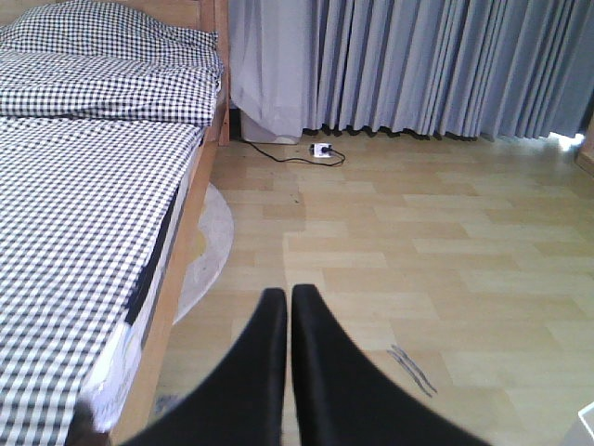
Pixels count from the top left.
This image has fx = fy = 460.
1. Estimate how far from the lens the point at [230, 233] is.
Depth: 1693 millimetres.
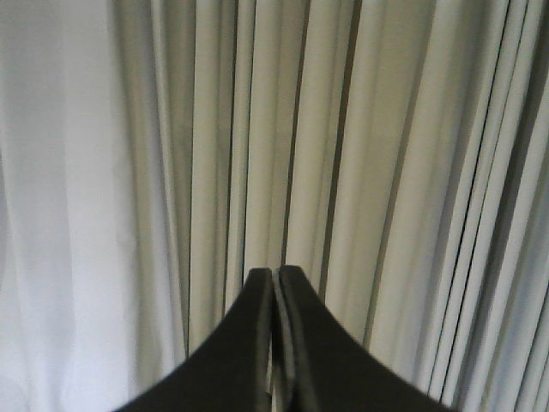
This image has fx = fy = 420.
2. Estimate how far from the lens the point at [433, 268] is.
Depth: 1082 millimetres.
